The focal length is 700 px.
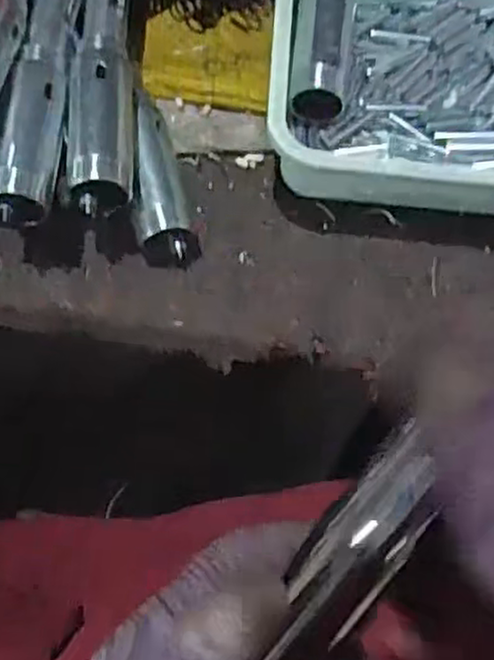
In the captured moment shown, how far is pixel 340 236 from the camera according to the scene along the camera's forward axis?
1.058ft

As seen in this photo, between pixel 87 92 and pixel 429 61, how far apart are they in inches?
6.42

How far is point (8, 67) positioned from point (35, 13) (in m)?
0.03

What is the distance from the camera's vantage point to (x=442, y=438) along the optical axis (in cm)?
20.8

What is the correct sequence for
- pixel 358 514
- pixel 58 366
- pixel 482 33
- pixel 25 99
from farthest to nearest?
1. pixel 58 366
2. pixel 482 33
3. pixel 25 99
4. pixel 358 514

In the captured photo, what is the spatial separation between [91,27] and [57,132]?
5.3 centimetres

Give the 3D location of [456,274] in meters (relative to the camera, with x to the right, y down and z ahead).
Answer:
(0.095, -0.025, 0.322)

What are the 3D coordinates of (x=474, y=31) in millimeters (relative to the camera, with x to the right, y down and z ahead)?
(108, -141, 346)

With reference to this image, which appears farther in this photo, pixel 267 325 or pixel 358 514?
pixel 267 325

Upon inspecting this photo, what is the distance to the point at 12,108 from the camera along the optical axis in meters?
0.28

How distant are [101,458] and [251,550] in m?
0.60

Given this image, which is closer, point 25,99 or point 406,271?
point 25,99

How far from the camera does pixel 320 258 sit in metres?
0.32

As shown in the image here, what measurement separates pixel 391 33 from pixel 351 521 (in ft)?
0.78

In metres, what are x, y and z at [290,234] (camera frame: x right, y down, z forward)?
(0.020, -0.043, 0.321)

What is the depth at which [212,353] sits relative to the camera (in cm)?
31.3

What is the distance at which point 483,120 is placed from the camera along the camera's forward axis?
0.33m

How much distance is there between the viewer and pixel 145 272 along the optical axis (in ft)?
1.02

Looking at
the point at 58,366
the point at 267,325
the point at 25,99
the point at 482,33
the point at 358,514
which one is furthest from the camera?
the point at 58,366

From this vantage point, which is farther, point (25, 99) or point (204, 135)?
point (204, 135)

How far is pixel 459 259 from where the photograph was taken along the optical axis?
12.73 inches

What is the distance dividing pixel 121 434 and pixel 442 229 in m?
0.59

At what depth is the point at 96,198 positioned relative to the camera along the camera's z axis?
0.28m
